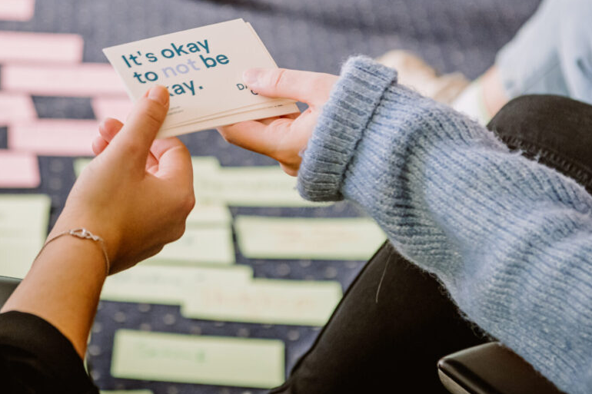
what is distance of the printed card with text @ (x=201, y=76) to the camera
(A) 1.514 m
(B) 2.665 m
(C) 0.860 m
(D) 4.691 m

C

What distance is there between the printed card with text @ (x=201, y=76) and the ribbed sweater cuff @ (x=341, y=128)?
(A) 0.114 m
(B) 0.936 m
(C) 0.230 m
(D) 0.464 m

A

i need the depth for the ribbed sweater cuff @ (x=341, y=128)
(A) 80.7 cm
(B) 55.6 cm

A

